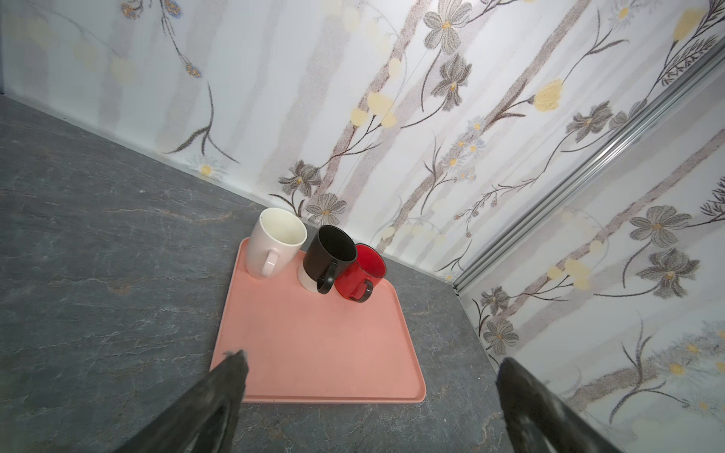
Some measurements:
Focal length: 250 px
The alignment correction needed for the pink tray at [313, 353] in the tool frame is 9 centimetres left and 27 centimetres down.
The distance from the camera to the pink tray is 41 centimetres.
